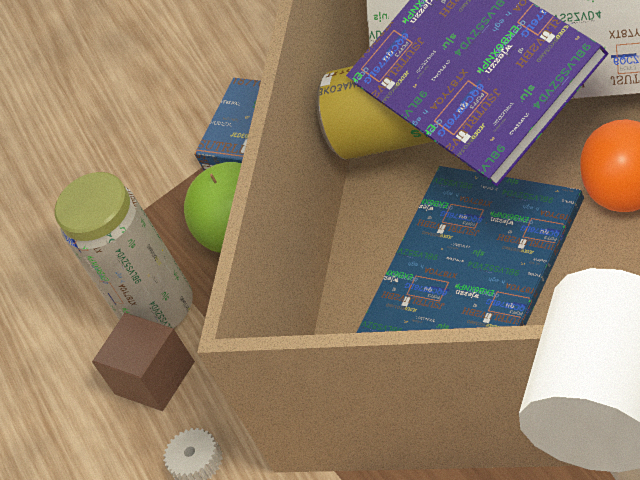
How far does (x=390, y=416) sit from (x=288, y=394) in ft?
0.25

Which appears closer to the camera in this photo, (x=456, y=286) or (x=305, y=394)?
(x=305, y=394)

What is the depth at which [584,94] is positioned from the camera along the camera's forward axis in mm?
1934

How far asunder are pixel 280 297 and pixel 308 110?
6.78 inches

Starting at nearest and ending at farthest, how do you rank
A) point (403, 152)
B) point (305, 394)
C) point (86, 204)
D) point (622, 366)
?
point (622, 366) < point (305, 394) < point (86, 204) < point (403, 152)

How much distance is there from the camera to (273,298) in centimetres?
186.1

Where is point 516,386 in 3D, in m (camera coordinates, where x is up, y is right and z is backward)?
(-0.105, 0.141, -1.711)

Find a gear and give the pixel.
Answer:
(193, 455)

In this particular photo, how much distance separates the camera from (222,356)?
1.75 m

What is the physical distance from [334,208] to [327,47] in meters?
0.14

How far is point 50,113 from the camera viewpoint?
2.20 metres

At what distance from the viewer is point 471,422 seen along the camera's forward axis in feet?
5.78

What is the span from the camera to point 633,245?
188.9cm

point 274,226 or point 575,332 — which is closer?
point 575,332

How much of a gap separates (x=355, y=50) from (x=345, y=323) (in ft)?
0.88

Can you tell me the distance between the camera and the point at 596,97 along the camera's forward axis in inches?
78.46

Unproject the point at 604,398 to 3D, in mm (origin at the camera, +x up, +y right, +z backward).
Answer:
(-87, 156, -1309)

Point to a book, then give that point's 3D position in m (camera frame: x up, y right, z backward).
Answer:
(478, 75), at (0.127, 0.122, -1.843)

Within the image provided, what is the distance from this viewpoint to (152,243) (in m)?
1.93
